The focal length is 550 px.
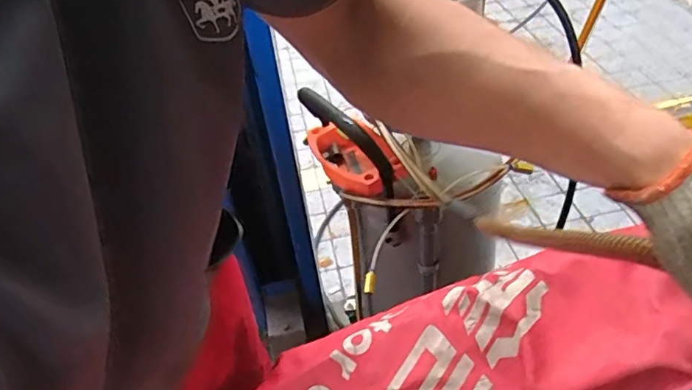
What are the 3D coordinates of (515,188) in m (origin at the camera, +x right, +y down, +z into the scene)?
(0.647, -0.025, 2.098)

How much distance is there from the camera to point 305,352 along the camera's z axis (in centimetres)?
64.1

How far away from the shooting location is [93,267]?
27.7 centimetres

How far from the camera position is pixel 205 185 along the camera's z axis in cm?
37.7

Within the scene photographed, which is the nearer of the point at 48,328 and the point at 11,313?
the point at 11,313

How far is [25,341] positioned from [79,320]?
0.034 m

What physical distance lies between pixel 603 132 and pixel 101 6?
26.0cm

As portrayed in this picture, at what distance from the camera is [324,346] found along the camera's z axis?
632 millimetres

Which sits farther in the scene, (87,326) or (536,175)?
(536,175)

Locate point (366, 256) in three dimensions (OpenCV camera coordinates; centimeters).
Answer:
(4.7, 13.8, 124.4)

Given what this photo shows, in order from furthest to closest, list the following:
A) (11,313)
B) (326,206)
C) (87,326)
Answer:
(326,206) > (87,326) > (11,313)

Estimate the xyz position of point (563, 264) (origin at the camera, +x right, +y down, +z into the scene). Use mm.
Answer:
(241, 77, 609)

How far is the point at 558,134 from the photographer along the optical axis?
0.961 ft

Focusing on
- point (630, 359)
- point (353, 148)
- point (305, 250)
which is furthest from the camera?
point (305, 250)

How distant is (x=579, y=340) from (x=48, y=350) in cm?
50.3

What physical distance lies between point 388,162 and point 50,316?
2.714ft

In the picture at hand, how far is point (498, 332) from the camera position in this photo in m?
0.595

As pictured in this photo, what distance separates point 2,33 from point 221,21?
0.138 metres

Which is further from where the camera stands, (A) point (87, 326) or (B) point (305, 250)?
(B) point (305, 250)

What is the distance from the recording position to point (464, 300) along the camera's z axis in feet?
2.009

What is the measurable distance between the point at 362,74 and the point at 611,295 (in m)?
0.384

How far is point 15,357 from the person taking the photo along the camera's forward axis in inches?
9.57

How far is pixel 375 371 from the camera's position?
60.5cm
